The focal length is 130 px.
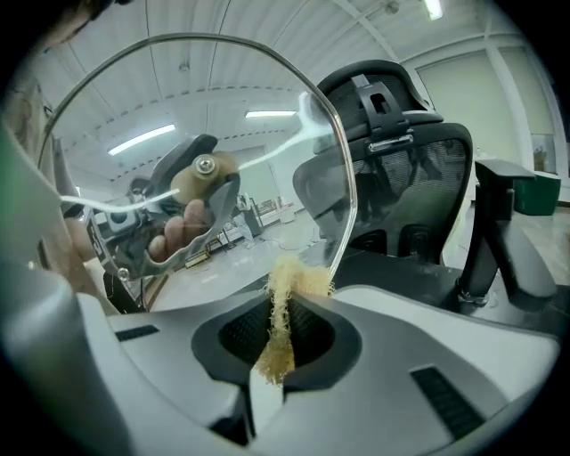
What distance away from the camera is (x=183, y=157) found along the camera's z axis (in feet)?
0.306

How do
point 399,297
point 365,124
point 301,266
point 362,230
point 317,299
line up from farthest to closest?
point 362,230
point 365,124
point 399,297
point 301,266
point 317,299

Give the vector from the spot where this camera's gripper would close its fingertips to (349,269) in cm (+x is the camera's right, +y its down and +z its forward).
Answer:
(15.5, 4.7, 16.4)

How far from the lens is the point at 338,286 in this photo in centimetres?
23.8

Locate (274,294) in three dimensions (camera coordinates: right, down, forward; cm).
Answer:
(-0.6, 5.6, 10.0)

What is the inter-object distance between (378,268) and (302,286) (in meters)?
0.221

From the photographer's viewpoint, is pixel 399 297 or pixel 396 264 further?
pixel 396 264

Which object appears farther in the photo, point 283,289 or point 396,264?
point 396,264

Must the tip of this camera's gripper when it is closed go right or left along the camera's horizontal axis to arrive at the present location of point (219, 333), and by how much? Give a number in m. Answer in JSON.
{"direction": "left", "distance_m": 0.022}

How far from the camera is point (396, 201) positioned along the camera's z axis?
29.4 centimetres

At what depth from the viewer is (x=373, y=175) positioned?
0.895ft

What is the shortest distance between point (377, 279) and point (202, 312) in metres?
0.278

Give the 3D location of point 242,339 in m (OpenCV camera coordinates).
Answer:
(-0.025, 0.072, 0.066)

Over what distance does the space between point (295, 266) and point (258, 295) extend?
0.038 metres

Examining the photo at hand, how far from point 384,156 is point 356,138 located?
2.88 inches

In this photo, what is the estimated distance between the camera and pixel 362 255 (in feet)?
0.954

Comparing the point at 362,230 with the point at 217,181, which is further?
the point at 362,230

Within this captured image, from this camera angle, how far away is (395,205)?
302 mm

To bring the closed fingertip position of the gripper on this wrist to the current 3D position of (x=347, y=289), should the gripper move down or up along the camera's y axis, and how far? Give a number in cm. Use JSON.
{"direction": "down", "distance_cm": 6.9}

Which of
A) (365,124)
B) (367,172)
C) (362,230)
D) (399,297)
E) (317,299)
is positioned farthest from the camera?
(362,230)

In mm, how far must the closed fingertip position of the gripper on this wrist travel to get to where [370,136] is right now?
311

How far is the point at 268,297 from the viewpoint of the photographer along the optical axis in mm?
96

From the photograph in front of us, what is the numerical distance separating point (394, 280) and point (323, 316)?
0.224 m

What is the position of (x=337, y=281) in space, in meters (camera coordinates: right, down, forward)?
(0.111, 0.118, 0.251)

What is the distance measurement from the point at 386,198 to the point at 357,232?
5.62 inches

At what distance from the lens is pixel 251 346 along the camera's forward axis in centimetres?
7.4

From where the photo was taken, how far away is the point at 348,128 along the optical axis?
24.4 centimetres
